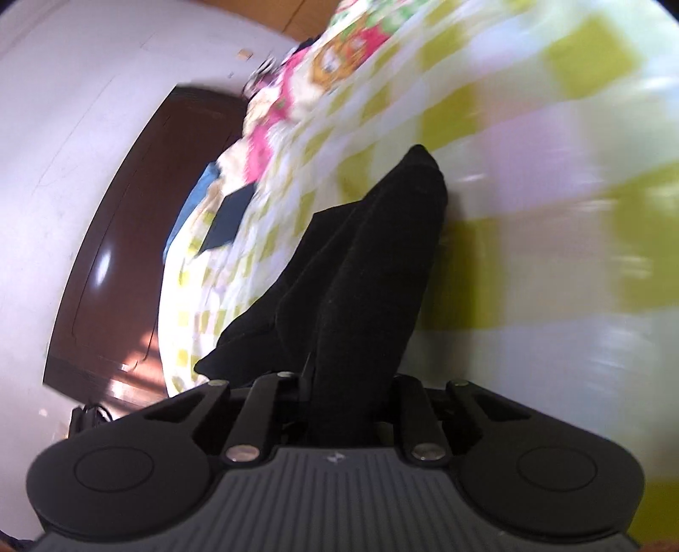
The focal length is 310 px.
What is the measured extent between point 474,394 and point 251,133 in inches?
45.54

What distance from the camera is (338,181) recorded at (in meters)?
0.307

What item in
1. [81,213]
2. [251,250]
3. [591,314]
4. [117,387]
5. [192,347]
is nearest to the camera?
[591,314]

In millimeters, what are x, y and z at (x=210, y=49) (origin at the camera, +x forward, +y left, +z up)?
(1511, 815, 1504)

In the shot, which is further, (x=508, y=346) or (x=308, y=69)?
(x=308, y=69)

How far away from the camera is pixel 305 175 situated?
398mm

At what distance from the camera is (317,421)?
8.4cm

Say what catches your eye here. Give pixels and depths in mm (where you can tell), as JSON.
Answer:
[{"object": "pants", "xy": [360, 276], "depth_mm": 106}, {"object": "white wall", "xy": [63, 106]}, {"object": "bedspread", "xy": [530, 213], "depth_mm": 123}, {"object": "dark brown headboard", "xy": [141, 237], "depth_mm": 1058}]

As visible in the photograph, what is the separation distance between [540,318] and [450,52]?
241mm

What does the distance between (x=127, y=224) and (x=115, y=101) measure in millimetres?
798

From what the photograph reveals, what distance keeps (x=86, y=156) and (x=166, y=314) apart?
3.176ft

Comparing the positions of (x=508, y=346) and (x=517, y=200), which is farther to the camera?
(x=517, y=200)

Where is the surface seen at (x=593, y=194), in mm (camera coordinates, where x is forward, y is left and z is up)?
(95, -106, 37)

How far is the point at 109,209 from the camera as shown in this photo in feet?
3.379

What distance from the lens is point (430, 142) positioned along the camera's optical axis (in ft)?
0.654

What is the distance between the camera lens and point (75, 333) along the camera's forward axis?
84.9cm

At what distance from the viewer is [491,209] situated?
144mm

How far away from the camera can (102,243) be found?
3.235ft
